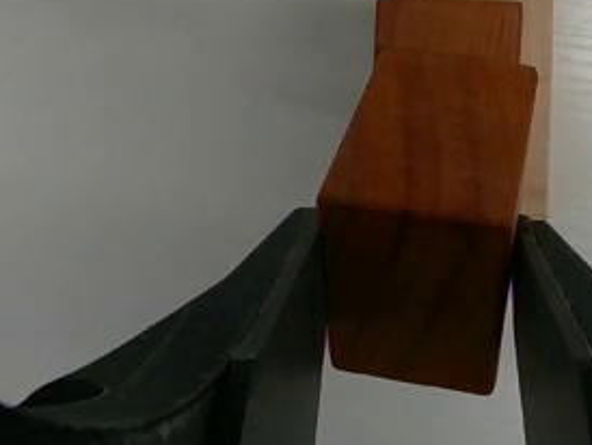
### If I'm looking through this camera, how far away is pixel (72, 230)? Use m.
0.311

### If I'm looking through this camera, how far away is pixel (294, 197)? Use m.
0.287

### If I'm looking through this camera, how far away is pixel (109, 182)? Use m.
0.304

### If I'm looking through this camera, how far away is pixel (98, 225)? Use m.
0.308

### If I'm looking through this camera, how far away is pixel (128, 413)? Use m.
0.069

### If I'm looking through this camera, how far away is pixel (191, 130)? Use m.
0.292

